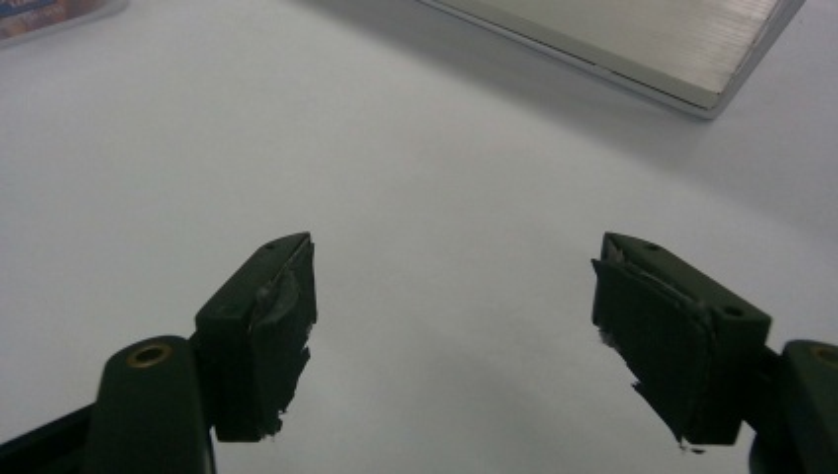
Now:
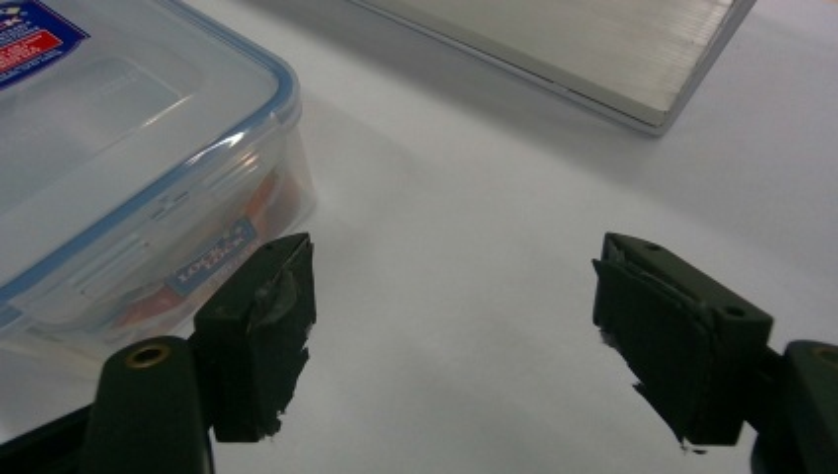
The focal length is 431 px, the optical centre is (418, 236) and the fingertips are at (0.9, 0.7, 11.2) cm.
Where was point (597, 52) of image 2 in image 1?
[643, 31]
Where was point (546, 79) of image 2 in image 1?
[588, 62]
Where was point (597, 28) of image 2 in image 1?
[643, 6]
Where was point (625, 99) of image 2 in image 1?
[673, 80]
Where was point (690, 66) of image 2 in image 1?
[747, 43]
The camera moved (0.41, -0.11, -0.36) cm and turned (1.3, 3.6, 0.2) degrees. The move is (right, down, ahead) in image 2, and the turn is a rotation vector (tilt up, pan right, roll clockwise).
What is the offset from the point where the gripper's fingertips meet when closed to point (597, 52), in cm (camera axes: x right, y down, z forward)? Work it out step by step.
In image 1: (643, 31)
Lens distortion: small
Corrected for the turn = (643, 31) rotated by (-1.3, -3.6, -0.2) degrees = (607, 48)
Parallax in x = 607 - 597 = 10 px
Pixels from centre = 607 - 418 = 189 px
Depth = (focal length * move right - pixels from centre * move ahead) / parallax = (431 * 0.41 - 189 * (-0.36)) / 10 = (176.71 - (-68.04)) / 10 = 244.75 / 10 = 24.5 cm
Right of the camera: about 10.3 cm
Down from the camera: about -10.6 cm
From the fingertips = (right, down, depth) - fingertips = (10.3, -10.6, 24.5) - (0.9, 0.7, 11.2) = (9.4, -11.3, 13.3) cm
Would the fingertips close on that exact spot? no
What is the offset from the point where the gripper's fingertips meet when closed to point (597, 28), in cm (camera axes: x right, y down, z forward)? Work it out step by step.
In image 1: (643, 6)
Lens distortion: small
Corrected for the turn = (643, 6) rotated by (-1.3, -3.6, -0.2) degrees = (607, 24)
Parallax in x = 607 - 597 = 10 px
Pixels from centre = 607 - 418 = 189 px
Depth = (focal length * move right - pixels from centre * move ahead) / parallax = (431 * 0.41 - 189 * (-0.36)) / 10 = (176.71 - (-68.04)) / 10 = 244.75 / 10 = 24.5 cm
Right of the camera = (x - centre x) * depth / focal length = (597 - 418) * 24.5 / 431 = 10.2 cm
Down from the camera = (y - centre y) * depth / focal length = (28 - 236) * 24.5 / 431 = -11.8 cm
From the fingertips = (right, down, depth) - fingertips = (10.2, -11.8, 24.5) - (0.9, 0.7, 11.2) = (9.3, -12.5, 13.3) cm
Would the fingertips close on that exact spot? no
